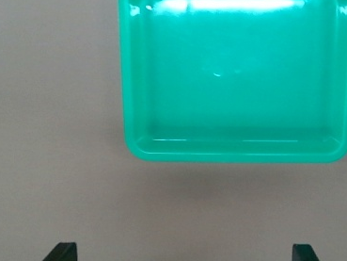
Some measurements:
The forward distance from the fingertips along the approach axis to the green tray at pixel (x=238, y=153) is 15 inches.
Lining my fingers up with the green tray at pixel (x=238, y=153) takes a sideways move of 2 inches to the right.
